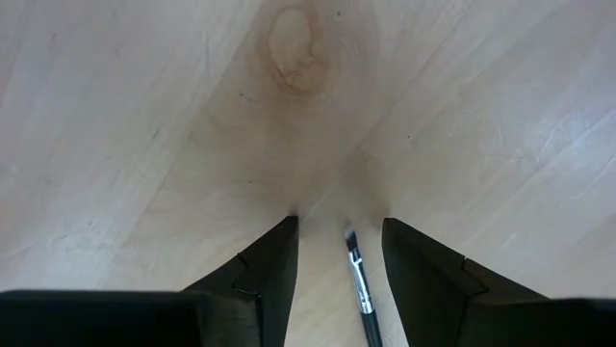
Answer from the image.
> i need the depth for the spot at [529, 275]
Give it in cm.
12.6
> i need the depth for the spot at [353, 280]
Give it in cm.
12.1
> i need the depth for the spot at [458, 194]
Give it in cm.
10.7
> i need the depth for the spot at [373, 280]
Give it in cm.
12.2
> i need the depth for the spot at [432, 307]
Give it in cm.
7.1
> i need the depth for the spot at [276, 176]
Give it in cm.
10.1
